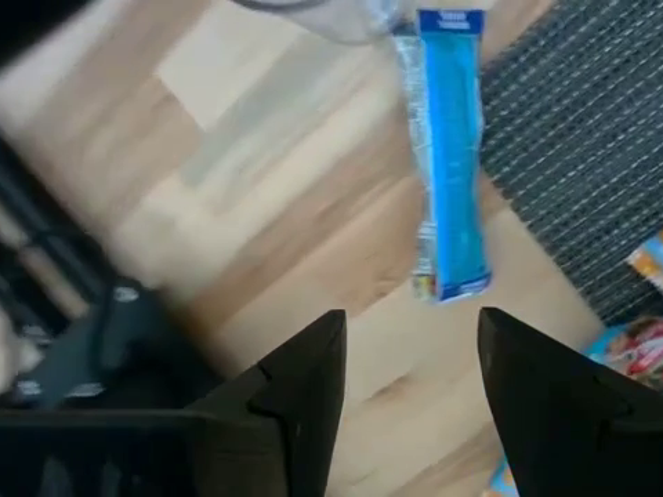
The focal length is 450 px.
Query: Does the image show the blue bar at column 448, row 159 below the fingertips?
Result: No.
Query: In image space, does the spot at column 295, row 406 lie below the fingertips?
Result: Yes.
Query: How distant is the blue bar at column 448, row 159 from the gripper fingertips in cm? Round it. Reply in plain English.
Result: The distance from the fingertips to the blue bar at column 448, row 159 is 11 centimetres.
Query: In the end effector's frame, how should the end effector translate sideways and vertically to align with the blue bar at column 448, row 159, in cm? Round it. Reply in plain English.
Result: The sideways and vertical offset from the gripper's axis to the blue bar at column 448, row 159 is 2 centimetres to the right and 3 centimetres up.
